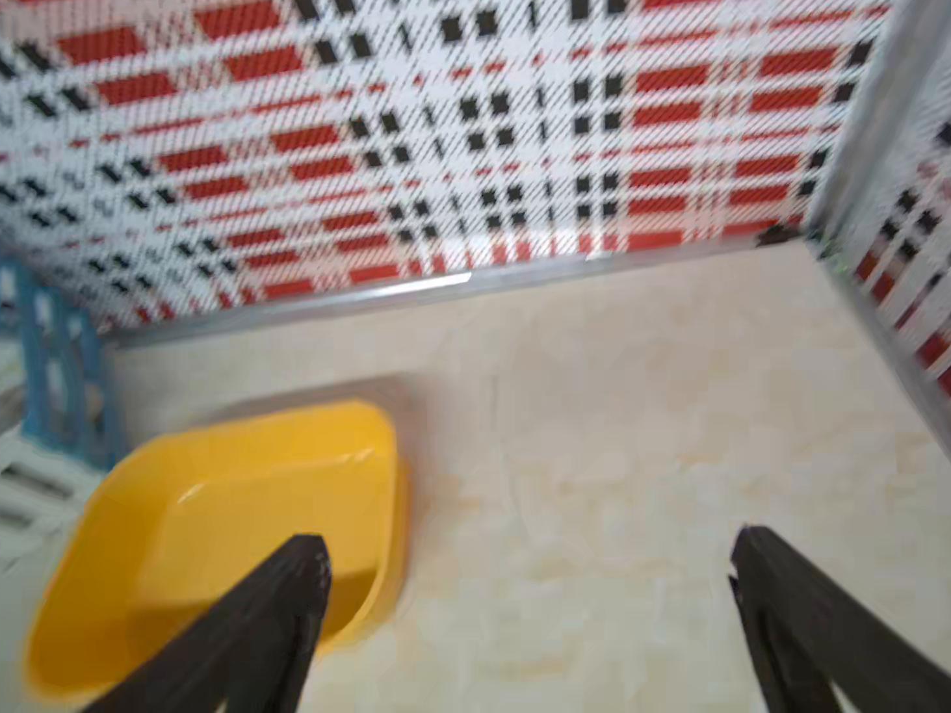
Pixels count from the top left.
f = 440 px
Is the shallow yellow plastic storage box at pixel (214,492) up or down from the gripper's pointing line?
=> down
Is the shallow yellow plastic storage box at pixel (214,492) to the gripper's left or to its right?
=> left
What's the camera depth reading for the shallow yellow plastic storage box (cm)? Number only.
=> 39.8
